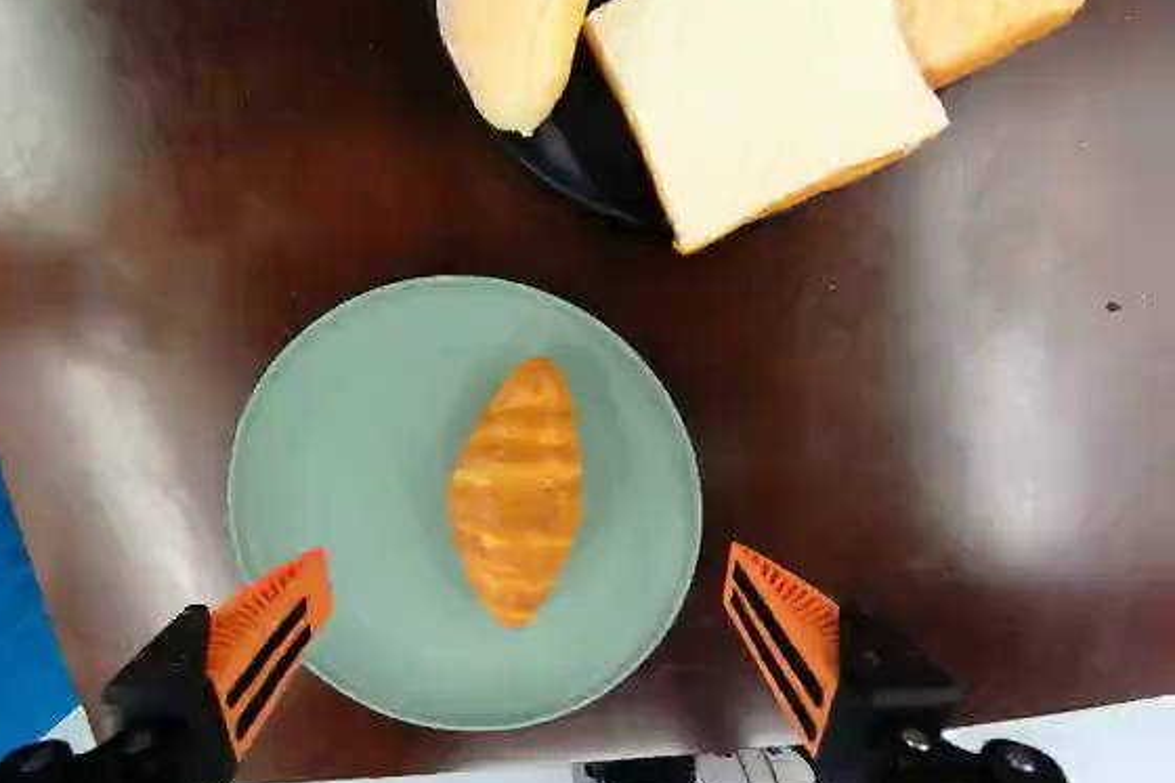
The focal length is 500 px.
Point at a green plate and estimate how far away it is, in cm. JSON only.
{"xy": [357, 637], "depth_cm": 29.2}
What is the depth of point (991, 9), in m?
0.191
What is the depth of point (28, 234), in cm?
26.6
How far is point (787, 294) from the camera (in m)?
0.254
